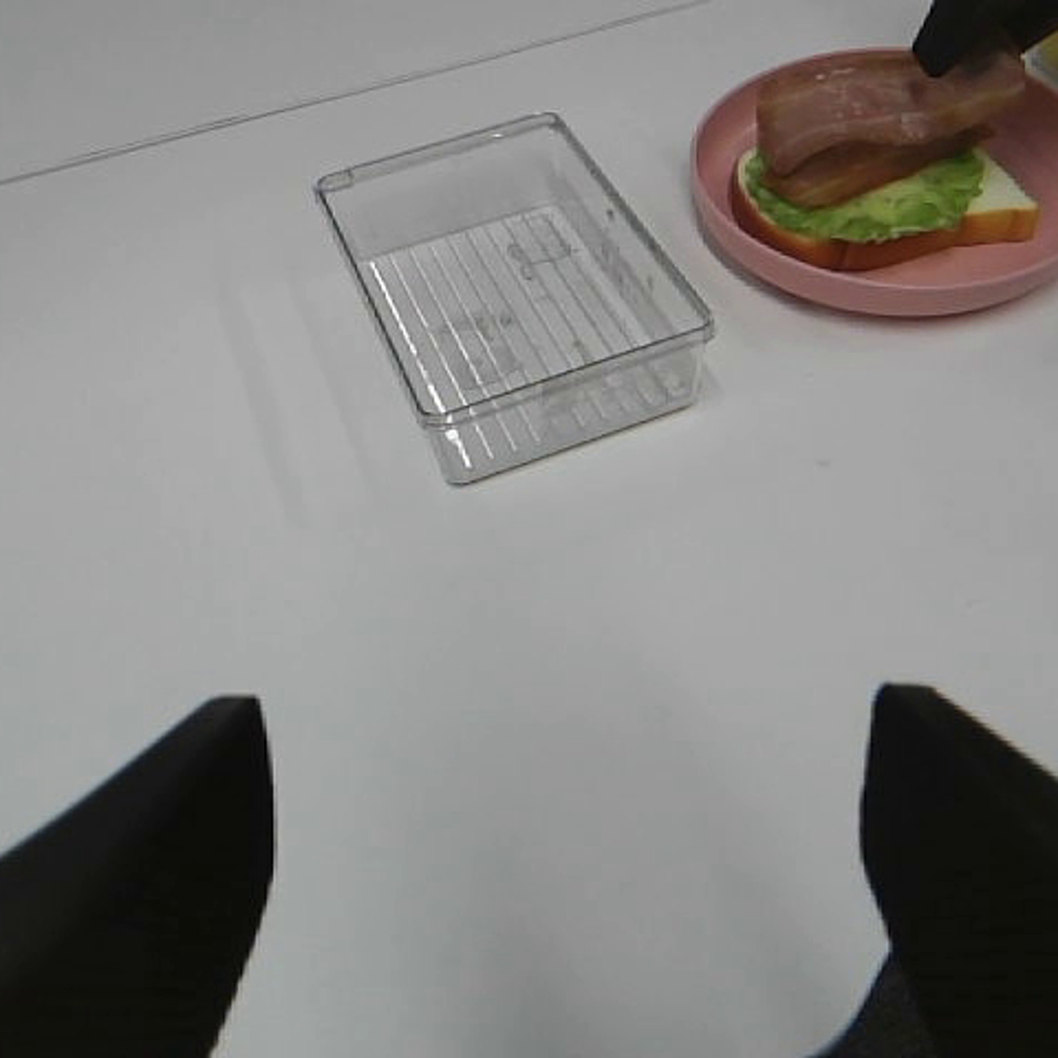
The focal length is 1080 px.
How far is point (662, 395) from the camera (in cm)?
48.4
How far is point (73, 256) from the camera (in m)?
0.596
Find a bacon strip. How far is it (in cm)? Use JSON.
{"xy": [871, 98], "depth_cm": 53.0}
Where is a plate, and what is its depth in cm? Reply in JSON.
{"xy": [1048, 144], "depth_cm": 57.6}
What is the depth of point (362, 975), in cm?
34.4
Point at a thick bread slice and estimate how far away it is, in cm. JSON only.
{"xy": [1003, 214], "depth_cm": 53.7}
